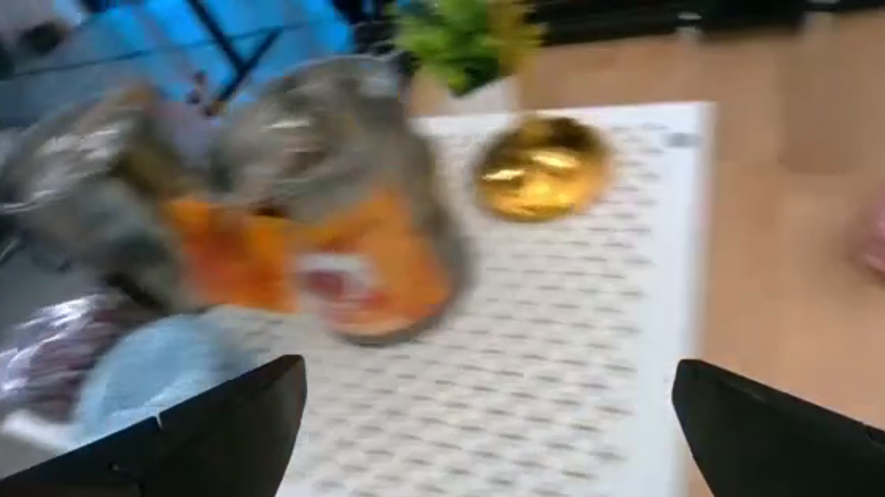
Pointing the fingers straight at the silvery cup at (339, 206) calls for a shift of 4.2 cm left and 2.5 cm up.
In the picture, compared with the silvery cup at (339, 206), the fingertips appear lower.
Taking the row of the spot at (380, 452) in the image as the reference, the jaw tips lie above it.
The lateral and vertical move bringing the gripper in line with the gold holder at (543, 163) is 3.8 cm right and 2.9 cm up.
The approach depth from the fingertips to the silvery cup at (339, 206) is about 6.3 cm.
